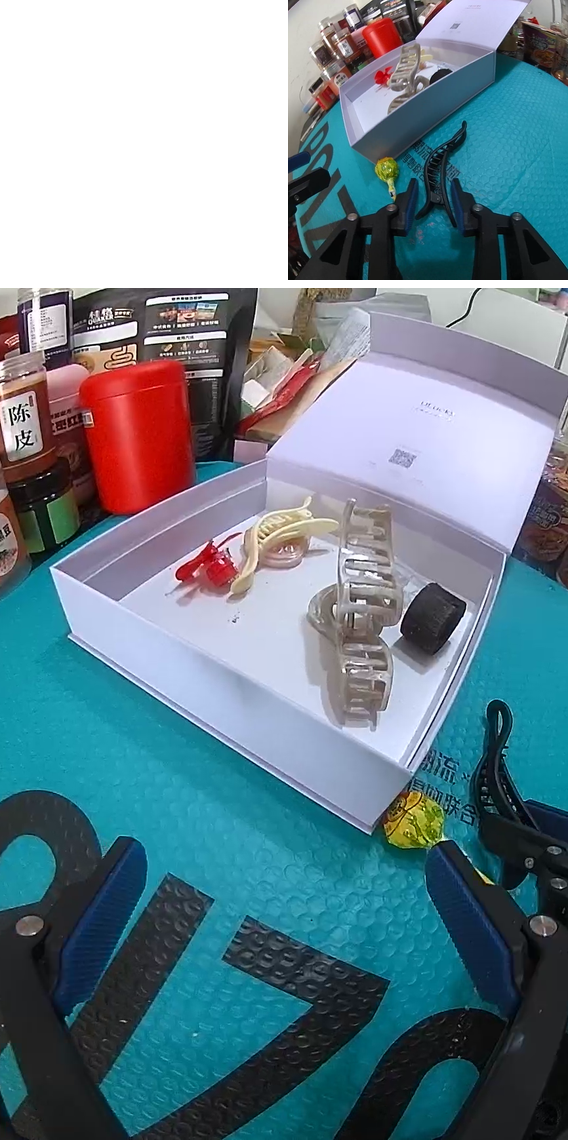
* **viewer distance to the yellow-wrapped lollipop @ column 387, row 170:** 12.8 cm.
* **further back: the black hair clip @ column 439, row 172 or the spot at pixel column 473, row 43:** The spot at pixel column 473, row 43.
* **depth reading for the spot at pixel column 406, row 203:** 8.1 cm.
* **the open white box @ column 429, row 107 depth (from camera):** 14.2 cm.
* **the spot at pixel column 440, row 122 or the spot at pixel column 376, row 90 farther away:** The spot at pixel column 376, row 90.
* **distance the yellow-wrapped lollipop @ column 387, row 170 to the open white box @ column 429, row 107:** 7.9 cm.
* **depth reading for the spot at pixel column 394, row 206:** 7.6 cm.
